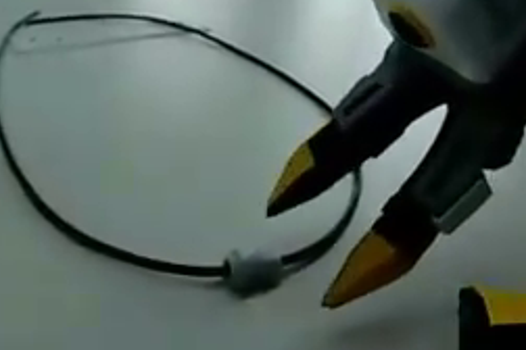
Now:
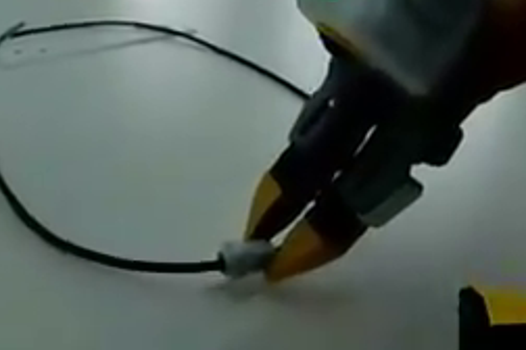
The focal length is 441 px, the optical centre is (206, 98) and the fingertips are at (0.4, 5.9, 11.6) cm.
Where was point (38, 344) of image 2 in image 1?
[49, 337]
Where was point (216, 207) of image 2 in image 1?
[231, 207]
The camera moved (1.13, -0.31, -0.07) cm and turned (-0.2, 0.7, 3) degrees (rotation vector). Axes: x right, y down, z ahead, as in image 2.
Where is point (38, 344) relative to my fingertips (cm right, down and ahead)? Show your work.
In image 1: (49, 337)
Lens distortion: too large to triangulate
Depth by eye ~ 18.9 cm
Right of the camera ~ -8.6 cm
Down from the camera ~ 12.7 cm
Offset = (right, down, depth) - fingertips = (-8.6, 12.7, 18.9) - (0.4, 5.9, 11.6) = (-9.0, 6.8, 7.3) cm
If I closed now, would that point be between the fingertips? no
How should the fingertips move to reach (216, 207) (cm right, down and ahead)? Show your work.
In image 1: (231, 207)
Lens distortion: too large to triangulate
Depth by eye ~ 30.6 cm
Right of the camera = (x - centre x) * depth / focal length = (216 - 206) * 30.6 / 441 = 0.7 cm
Down from the camera = (y - centre y) * depth / focal length = (207 - 98) * 30.6 / 441 = 7.6 cm
Offset = (right, down, depth) - fingertips = (0.7, 7.6, 30.6) - (0.4, 5.9, 11.6) = (0.3, 1.7, 19.0) cm
If I closed now, would that point be between the fingertips? no
